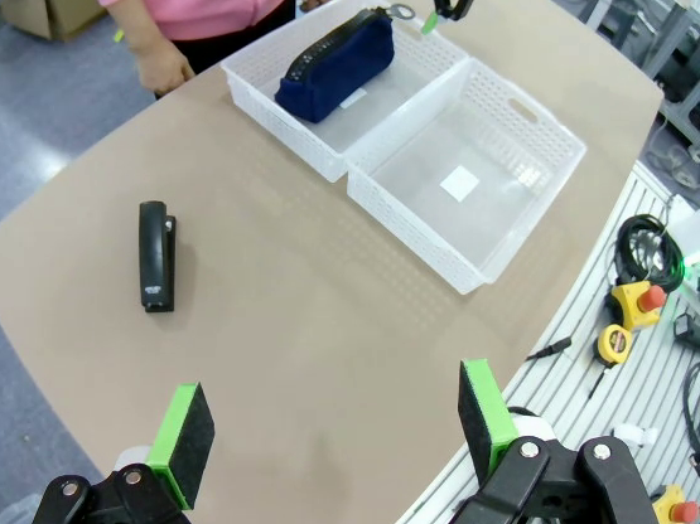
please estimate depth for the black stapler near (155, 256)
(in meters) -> 0.471 m or so.
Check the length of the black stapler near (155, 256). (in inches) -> Roughly 4.7 in at its longest.
